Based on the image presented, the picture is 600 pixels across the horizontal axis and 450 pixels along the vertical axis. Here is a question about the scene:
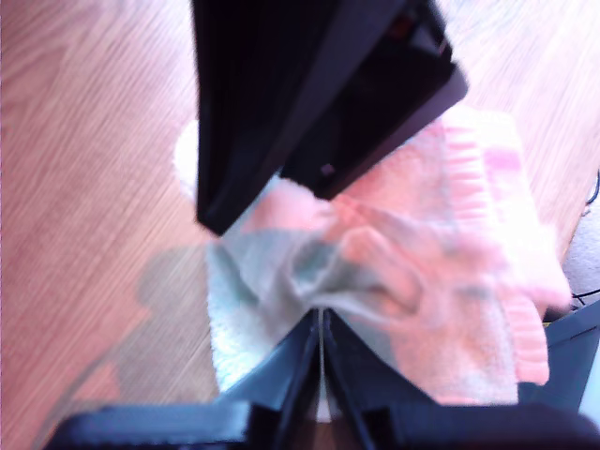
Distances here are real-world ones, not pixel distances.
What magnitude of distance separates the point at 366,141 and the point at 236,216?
52 mm

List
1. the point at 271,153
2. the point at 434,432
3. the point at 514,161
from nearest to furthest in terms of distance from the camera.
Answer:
1. the point at 434,432
2. the point at 271,153
3. the point at 514,161

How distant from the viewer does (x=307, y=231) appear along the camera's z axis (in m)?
0.19

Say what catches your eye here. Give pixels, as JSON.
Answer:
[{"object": "tea towel", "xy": [441, 282]}]

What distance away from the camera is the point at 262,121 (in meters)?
0.10

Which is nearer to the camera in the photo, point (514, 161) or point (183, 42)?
point (514, 161)

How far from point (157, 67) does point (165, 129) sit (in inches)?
1.61

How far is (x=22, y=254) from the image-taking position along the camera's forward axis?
0.20m

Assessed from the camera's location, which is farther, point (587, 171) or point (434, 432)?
point (587, 171)

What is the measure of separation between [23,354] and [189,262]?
0.254ft

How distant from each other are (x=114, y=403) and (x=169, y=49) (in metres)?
0.18

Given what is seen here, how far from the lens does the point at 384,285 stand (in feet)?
0.59

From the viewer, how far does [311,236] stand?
188 millimetres

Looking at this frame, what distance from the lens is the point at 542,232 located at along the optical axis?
19.2cm

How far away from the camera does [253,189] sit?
114mm

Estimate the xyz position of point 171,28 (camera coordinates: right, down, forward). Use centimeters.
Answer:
(-7.7, -11.4, 24.2)

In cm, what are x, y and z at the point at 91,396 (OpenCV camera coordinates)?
(-8.7, 6.7, 17.3)

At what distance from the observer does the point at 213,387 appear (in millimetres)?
173
